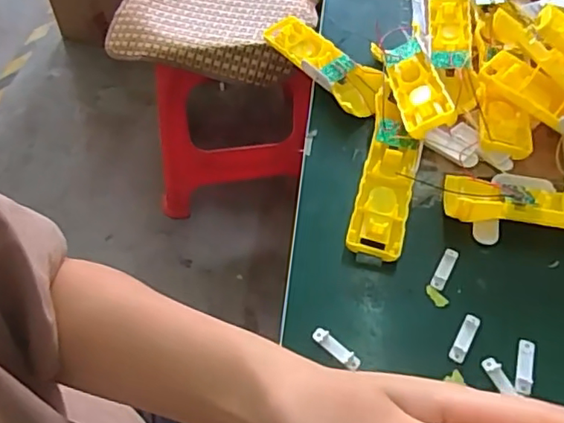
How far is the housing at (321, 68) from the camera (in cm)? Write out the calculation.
Endpoints: (264, 31), (374, 102)
Real size ≈ 13.5 cm
Apparent size = √((374 - 264)² + (102 - 31)²) = 131 px
Focal length ≈ 580 px
Distance = focal length × real size / apparent size = 580 × 13.5 / 131 = 59.8 cm
